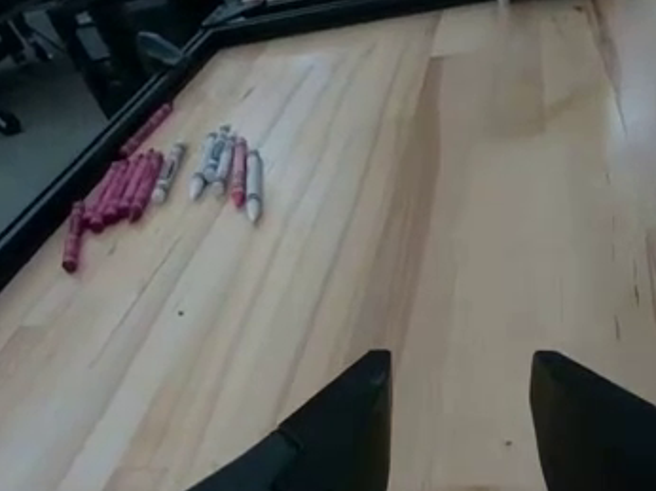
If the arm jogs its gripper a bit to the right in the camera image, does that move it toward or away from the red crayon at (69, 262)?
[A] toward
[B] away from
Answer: [B]
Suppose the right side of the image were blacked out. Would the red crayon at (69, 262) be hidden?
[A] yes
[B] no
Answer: [B]
